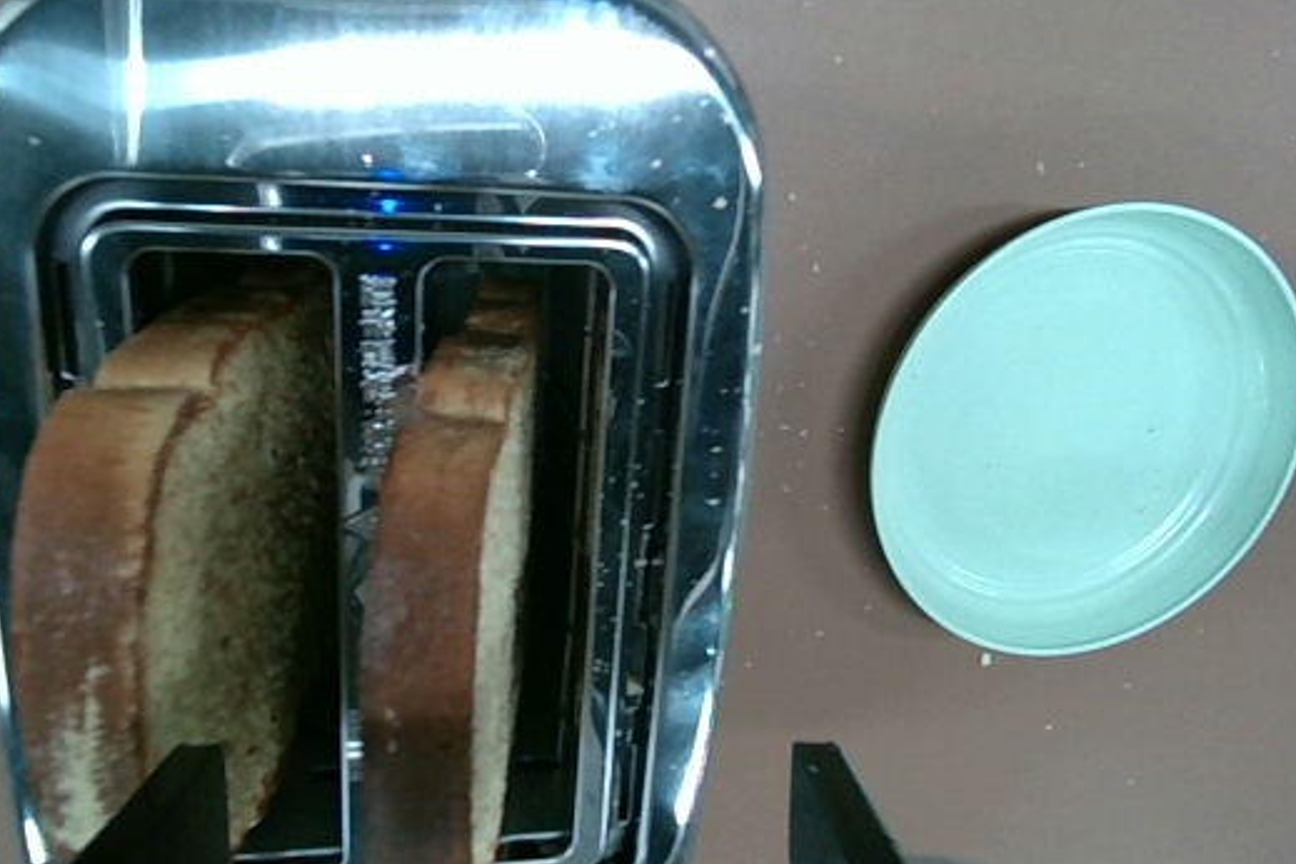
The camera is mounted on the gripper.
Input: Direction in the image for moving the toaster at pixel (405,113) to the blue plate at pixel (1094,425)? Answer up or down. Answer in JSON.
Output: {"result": "down"}
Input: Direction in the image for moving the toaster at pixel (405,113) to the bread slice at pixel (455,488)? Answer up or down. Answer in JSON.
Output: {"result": "down"}
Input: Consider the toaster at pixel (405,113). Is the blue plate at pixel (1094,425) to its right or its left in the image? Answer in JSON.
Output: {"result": "right"}
